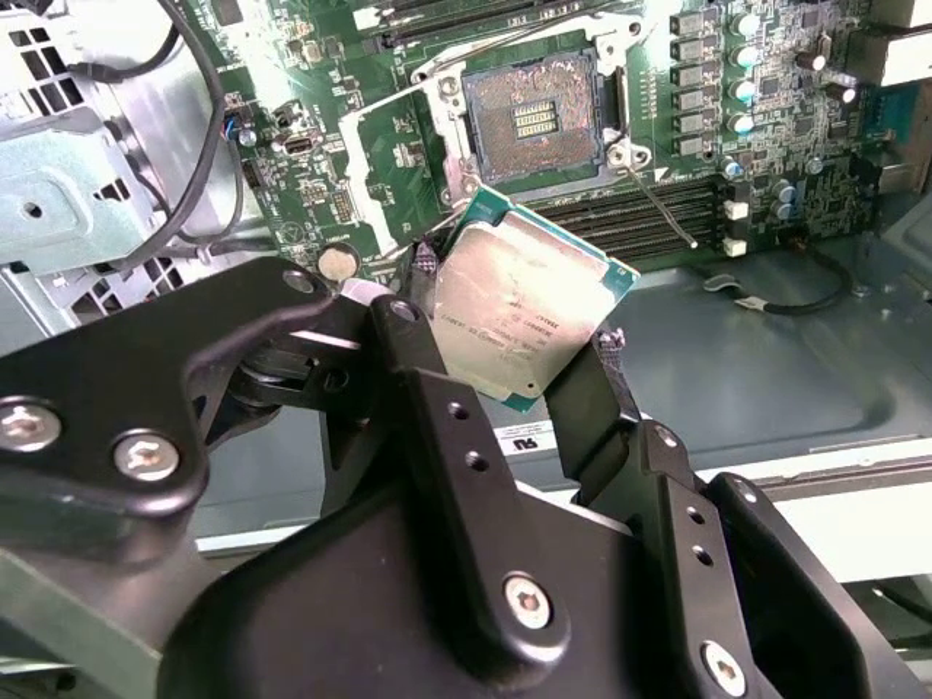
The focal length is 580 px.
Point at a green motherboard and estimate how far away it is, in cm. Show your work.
Position in the image: (376, 109)
Opposite edges: (241, 140), (881, 140)
Size in the image = 881 - 241 = 640 px
Physical size ≈ 30.1 cm
Depth = focal length * physical size / size in the image = 580 * 30.1 / 640 = 27.3 cm
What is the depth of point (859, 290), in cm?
25.7
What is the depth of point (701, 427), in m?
0.22
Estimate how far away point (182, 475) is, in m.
0.06
